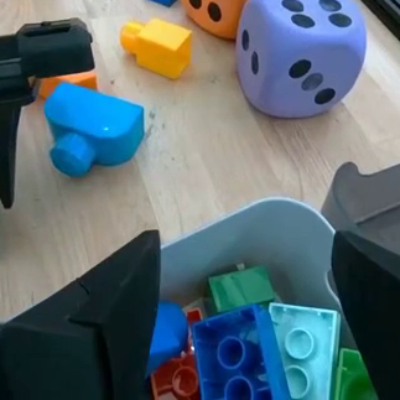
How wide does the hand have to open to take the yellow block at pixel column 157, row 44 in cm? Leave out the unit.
4.2
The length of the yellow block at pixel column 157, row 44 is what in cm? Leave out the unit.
6.1
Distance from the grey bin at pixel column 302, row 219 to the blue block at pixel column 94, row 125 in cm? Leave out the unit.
14.8
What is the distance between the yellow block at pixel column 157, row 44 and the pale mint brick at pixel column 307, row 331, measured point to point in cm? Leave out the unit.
24.1
